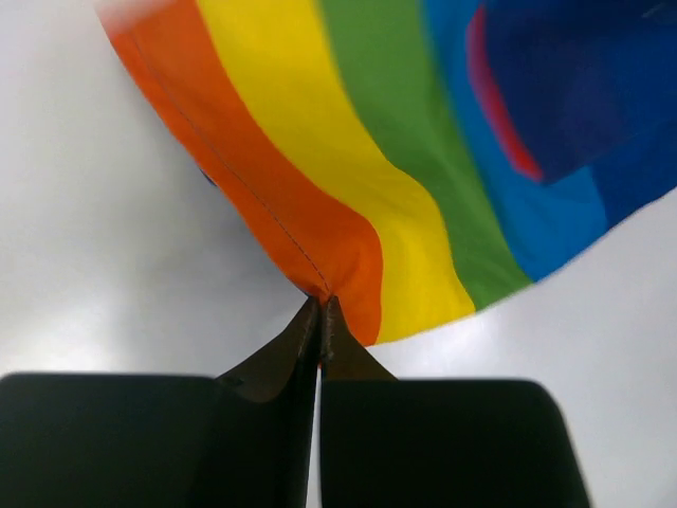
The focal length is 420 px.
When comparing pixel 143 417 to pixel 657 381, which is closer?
pixel 143 417

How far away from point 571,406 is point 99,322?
351 mm

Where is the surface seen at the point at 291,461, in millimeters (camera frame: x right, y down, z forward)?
(-7, 29, 59)

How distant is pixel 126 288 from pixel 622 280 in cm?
39.1

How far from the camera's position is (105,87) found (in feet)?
0.711

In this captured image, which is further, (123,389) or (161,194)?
(161,194)

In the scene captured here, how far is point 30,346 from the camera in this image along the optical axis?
201 mm

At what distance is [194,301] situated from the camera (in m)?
0.231

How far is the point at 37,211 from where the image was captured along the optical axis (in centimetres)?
20.4

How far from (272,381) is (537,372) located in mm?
310

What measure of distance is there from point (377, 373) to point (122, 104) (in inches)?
8.34

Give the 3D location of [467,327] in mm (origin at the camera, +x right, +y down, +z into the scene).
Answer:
(93, 50, 299)

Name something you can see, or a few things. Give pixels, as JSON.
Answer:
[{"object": "shorts", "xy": [423, 159]}]

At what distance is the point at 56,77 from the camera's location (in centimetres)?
20.8

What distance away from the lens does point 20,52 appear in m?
0.203

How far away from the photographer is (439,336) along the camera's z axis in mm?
290

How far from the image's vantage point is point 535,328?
32.6 centimetres

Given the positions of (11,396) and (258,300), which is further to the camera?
(258,300)
